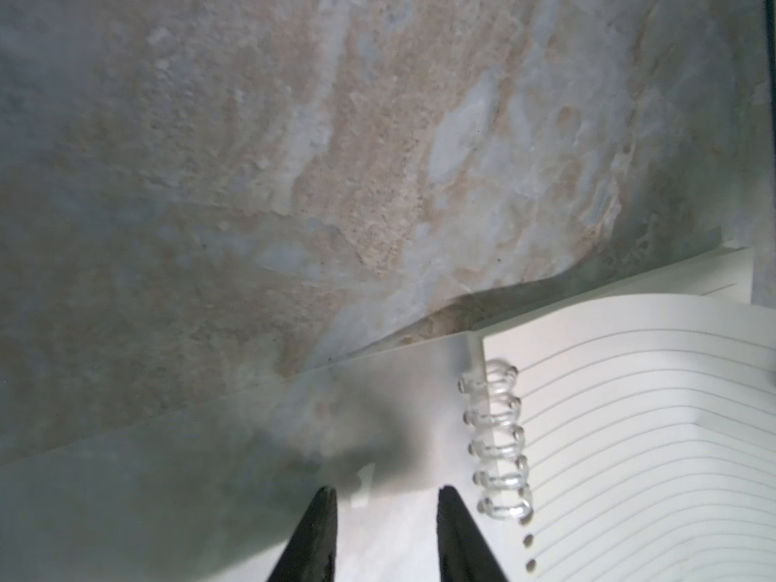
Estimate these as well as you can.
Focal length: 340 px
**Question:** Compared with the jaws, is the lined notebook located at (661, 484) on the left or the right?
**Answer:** Right

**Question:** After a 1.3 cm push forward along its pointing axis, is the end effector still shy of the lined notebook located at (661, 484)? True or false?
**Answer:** True

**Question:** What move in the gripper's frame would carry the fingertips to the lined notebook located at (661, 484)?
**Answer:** Right by 11.4 cm, down by 3.7 cm, forward by 3.1 cm

